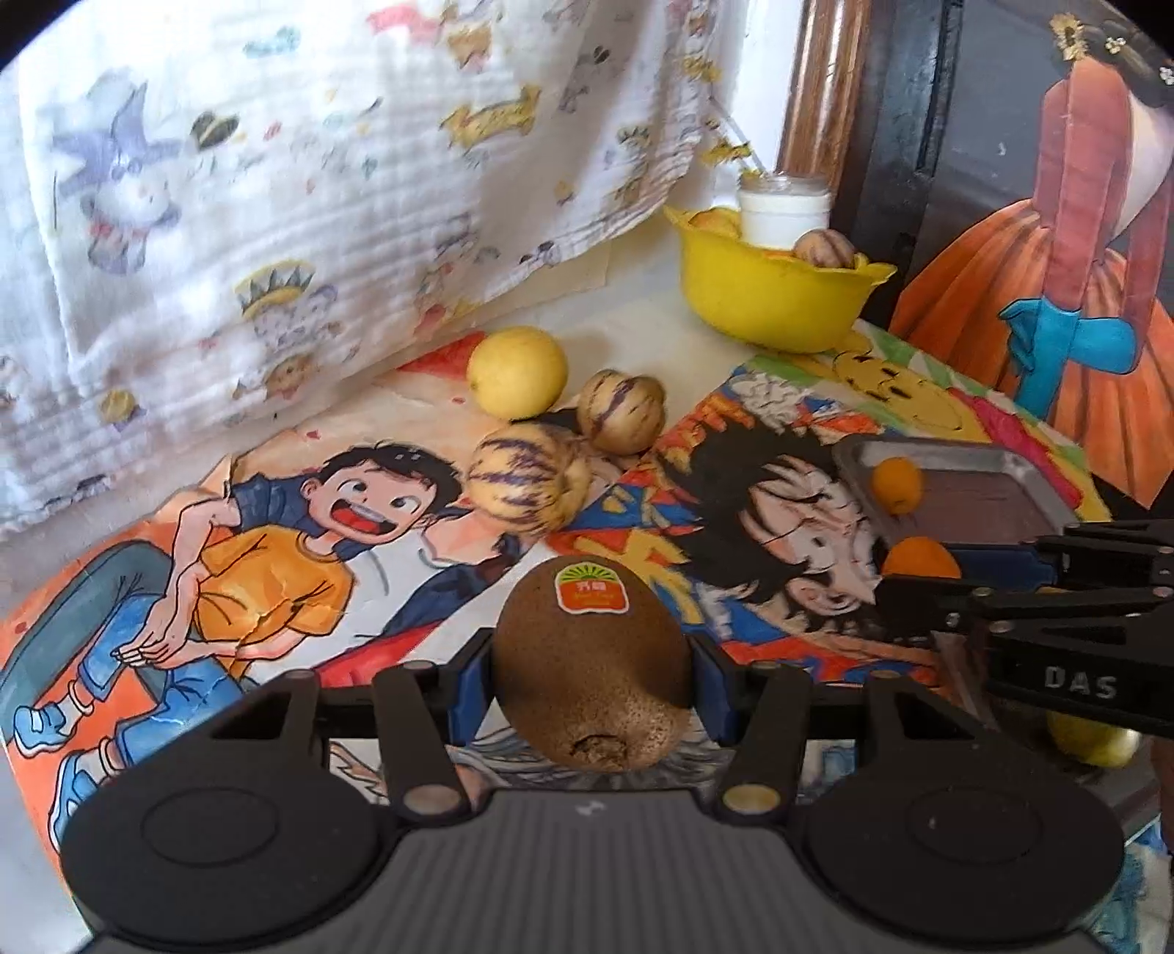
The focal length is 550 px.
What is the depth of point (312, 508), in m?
0.24
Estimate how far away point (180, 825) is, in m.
0.04
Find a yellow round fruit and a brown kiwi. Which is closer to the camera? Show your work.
Yellow round fruit: at (515, 376), depth ~ 29.6 cm
Brown kiwi: at (593, 667), depth ~ 11.8 cm
Compare the depths: 11.8 < 29.6
Answer: brown kiwi
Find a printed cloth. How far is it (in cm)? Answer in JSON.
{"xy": [263, 200], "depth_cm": 15.4}
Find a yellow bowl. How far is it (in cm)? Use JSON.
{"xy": [760, 296], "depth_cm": 41.1}
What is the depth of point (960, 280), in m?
0.62
